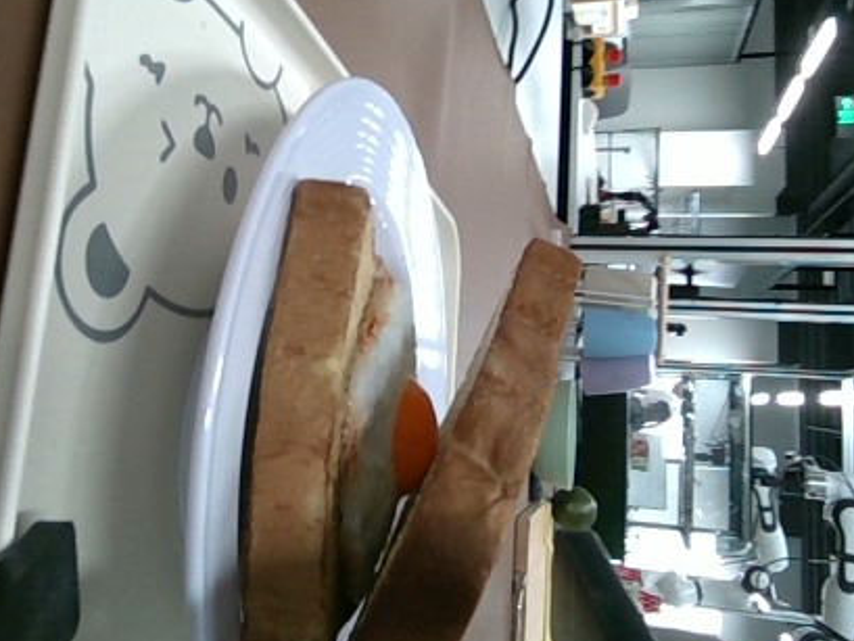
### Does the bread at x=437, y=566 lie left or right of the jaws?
right

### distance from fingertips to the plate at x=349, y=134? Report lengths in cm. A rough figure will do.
12

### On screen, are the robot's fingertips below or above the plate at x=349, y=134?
below

